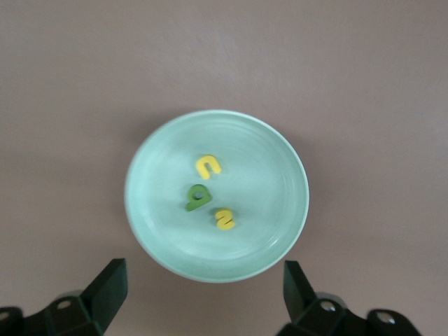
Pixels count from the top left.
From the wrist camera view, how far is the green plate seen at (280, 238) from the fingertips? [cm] 16.8 cm
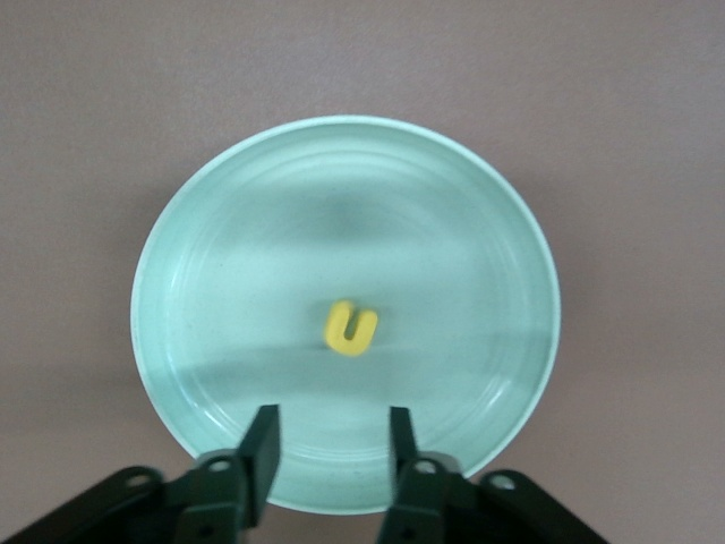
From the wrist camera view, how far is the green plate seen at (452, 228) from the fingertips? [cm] 11.0 cm
